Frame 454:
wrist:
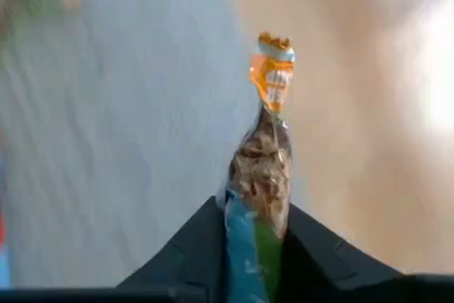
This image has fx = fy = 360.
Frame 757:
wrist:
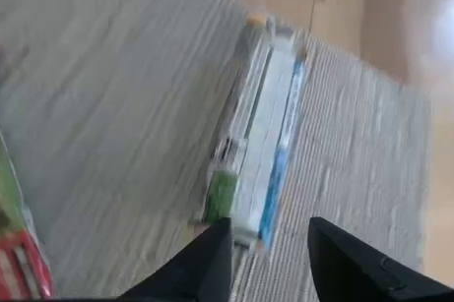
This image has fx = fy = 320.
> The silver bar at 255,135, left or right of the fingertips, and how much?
Left 0.4cm.
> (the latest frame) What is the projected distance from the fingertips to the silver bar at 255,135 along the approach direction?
4.5cm.
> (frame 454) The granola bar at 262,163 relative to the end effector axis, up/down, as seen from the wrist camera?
Up 2.6cm.
